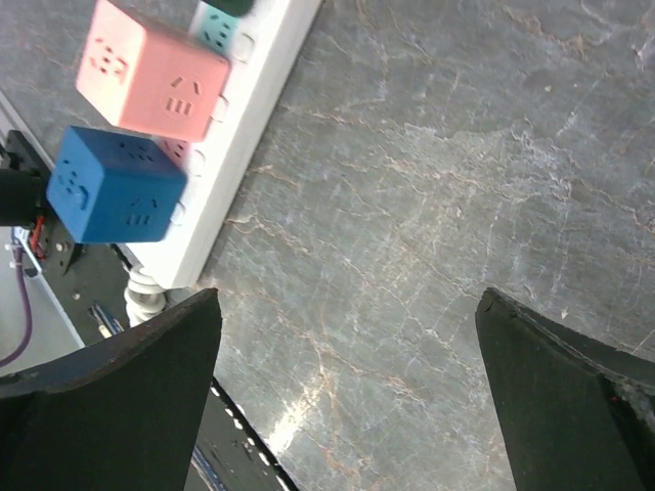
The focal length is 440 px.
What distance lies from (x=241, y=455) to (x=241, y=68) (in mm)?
285

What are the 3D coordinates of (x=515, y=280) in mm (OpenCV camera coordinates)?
(96, 18, 220)

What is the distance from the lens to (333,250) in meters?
0.287

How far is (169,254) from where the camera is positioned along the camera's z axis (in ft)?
1.116

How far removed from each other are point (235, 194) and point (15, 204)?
29.0cm

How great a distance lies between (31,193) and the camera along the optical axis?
485mm

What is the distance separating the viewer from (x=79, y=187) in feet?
0.940

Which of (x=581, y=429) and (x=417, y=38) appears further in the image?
(x=417, y=38)

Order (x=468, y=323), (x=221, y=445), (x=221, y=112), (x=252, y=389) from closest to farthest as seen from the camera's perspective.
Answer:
1. (x=468, y=323)
2. (x=221, y=112)
3. (x=252, y=389)
4. (x=221, y=445)

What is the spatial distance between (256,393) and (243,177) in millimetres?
161

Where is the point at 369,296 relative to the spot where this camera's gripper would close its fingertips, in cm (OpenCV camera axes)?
(1.9, 1.4, 12.3)

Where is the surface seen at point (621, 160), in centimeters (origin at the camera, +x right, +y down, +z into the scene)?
(13.3, -3.9, 19.1)

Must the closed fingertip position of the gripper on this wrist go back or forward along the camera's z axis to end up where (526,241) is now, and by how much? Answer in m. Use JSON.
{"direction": "forward", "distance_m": 0.067}

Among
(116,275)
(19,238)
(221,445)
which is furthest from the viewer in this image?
(19,238)

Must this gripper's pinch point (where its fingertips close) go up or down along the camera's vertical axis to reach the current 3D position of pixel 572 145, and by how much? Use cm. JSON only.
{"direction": "up", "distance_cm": 6.4}

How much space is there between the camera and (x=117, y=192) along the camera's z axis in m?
0.289

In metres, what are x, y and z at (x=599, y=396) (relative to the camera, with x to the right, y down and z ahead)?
(0.047, 0.026, 0.073)

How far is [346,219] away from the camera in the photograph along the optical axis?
0.280 m

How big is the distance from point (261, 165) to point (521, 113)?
0.179 metres

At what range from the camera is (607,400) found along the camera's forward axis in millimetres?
71

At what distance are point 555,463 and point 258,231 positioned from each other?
0.858 feet

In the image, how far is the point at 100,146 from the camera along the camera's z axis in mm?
294

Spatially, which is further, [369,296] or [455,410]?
[369,296]

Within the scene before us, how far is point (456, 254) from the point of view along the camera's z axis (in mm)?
238

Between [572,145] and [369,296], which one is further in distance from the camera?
[369,296]

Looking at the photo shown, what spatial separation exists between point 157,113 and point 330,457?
24.7cm

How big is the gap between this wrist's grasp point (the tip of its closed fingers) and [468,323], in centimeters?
11.4
